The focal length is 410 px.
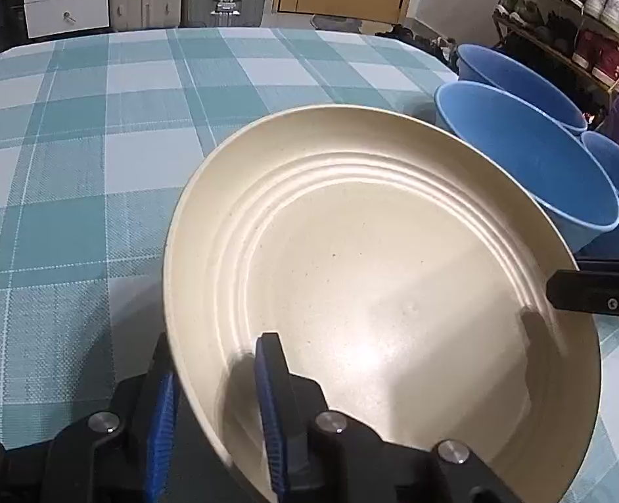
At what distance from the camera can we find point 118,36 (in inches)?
19.79

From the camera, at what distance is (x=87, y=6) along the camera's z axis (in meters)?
1.403

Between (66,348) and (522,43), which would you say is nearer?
(66,348)

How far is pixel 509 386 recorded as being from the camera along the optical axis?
0.612 ft

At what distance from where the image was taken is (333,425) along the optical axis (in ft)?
0.274

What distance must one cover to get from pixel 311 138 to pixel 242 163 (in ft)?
0.152

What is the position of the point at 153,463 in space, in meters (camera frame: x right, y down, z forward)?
(-0.030, 0.045, 0.072)

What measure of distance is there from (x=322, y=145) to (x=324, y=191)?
2.5cm

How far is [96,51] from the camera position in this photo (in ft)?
1.495

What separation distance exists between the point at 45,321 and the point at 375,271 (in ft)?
0.642

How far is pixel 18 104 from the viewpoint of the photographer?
0.346 meters

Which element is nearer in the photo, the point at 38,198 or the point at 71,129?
the point at 38,198

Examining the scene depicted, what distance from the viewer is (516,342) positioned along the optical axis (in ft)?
0.664

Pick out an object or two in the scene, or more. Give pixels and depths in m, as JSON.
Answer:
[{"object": "teal checked cloth", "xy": [73, 196], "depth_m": 0.278}, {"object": "cream ridged plate", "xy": [388, 287], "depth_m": 0.192}]

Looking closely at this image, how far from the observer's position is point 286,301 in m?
0.168

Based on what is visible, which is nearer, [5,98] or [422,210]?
[422,210]

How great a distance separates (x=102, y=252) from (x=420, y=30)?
10.379 feet

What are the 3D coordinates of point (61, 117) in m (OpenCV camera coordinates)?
(-0.252, -0.142, 0.344)
